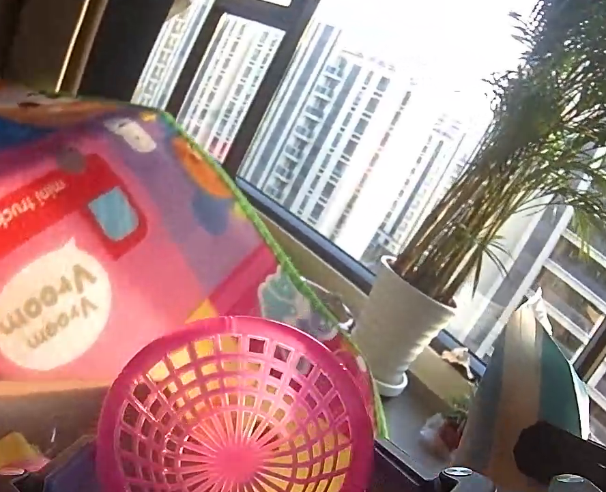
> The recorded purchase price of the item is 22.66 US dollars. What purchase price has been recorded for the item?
The recorded purchase price is 22.66 US dollars.
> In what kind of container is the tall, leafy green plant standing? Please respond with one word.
Pot
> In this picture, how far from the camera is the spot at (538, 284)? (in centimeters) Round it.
187 cm
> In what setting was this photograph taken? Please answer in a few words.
Indoors, beside a window
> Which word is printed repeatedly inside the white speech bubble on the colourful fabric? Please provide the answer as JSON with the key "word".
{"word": "Vroom"}
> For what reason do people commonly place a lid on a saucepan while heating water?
A lid retains heat, which helps the water to boil more quickly.
